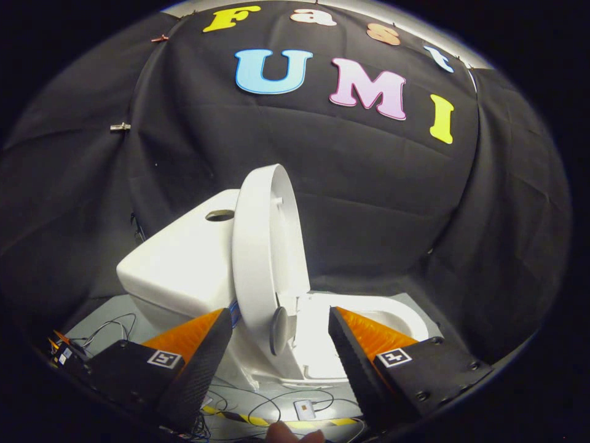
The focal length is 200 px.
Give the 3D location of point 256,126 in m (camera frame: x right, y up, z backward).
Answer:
(-0.149, 0.446, -0.725)

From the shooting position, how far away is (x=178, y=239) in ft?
0.700

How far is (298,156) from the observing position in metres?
0.790

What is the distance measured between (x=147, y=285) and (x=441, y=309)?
4.713ft

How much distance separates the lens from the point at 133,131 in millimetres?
647

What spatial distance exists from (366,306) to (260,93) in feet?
3.226

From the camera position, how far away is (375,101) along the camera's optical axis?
672 millimetres

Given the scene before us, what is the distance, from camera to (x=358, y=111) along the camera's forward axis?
0.695 m

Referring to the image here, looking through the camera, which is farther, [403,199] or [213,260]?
[403,199]

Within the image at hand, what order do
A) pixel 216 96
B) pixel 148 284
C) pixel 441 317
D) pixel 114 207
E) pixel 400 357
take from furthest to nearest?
1. pixel 441 317
2. pixel 114 207
3. pixel 216 96
4. pixel 148 284
5. pixel 400 357

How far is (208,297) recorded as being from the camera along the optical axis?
13.9 centimetres

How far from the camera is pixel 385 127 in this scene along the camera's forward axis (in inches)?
28.49

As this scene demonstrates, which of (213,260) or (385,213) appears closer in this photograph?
(213,260)

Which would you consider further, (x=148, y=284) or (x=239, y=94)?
(x=239, y=94)

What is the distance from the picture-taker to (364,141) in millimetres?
758

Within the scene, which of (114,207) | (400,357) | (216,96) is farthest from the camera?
(114,207)

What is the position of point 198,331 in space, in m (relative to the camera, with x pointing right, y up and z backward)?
(-0.061, -0.081, -0.100)

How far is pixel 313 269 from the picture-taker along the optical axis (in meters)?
1.078

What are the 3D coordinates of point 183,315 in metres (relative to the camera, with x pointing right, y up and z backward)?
(-0.104, -0.101, -0.148)

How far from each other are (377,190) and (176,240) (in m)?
0.853

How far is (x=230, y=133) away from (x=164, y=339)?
842 mm

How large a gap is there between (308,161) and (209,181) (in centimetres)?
44.8

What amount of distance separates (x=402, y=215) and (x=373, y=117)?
1.835ft
